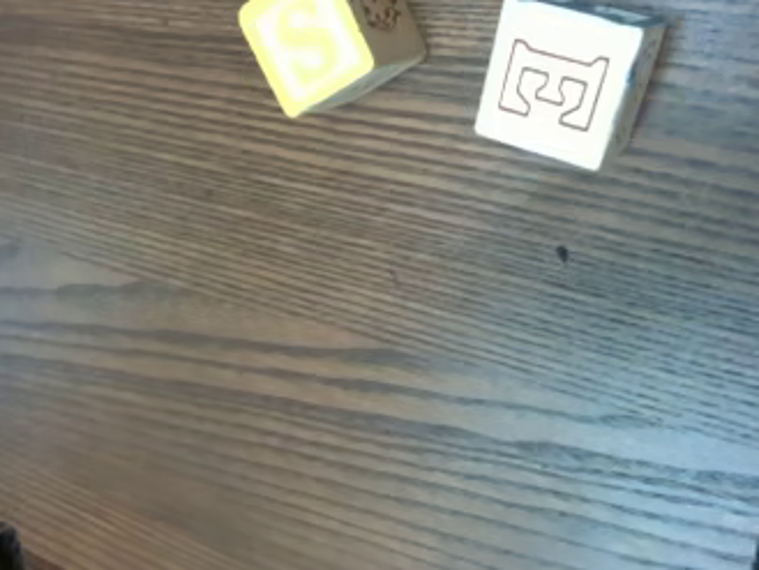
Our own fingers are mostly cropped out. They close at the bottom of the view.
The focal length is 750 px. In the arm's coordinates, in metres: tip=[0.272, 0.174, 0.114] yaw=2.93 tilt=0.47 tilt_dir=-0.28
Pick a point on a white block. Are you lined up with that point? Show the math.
White block: pixel (570, 63)
Where the gripper would land: (596, 264)
Error right in the image ≈ -0.004 m
Error up in the image ≈ 0.053 m
Image right, in the arm's axes = (cos(yaw), sin(yaw)) = (cos(2.93), sin(2.93)) = (-0.978, 0.210)
Image up, in the arm's axes = (-sin(yaw), cos(yaw)) = (-0.210, -0.978)
Move = error right · image right + error up · image up = -0.004 · (-0.978, 0.210) + 0.053 · (-0.210, -0.978) = (-0.007, -0.053) m
Goal = tip + move = (0.272, 0.174) + (-0.007, -0.053) = (0.265, 0.121) m
Length of the move = √((-0.007)² + (-0.053)²) = 0.053 m
Lined up (within 0.02 m)? 0.053 ≥ 0.02, so no
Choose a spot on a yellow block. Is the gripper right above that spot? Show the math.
Yellow block: pixel (301, 26)
Where the gripper would land: (596, 264)
Error right in the image ≈ -0.070 m
Error up in the image ≈ 0.059 m
Image right, in the arm's axes = (cos(yaw), sin(yaw)) = (cos(2.93), sin(2.93)) = (-0.978, 0.210)
Image up, in the arm's axes = (-sin(yaw), cos(yaw)) = (-0.210, -0.978)
Move = error right · image right + error up · image up = -0.070 · (-0.978, 0.210) + 0.059 · (-0.210, -0.978) = (0.056, -0.072) m
Goal = tip + move = (0.272, 0.174) + (0.056, -0.072) = (0.328, 0.102) m
Length of the move = √(0.056² + (-0.072)²) = 0.091 m
Lined up (within 0.02 m)? 0.091 ≥ 0.02, so no
